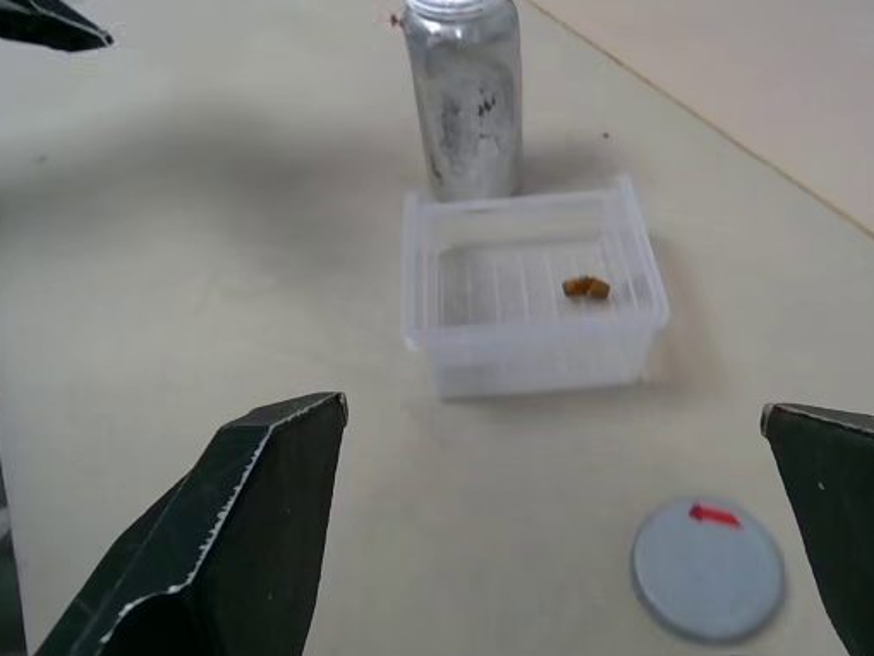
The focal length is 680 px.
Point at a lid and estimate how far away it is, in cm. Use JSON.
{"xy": [706, 562], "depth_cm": 23.2}
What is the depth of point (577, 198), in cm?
34.0
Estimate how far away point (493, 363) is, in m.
0.279
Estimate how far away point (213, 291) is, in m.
0.330
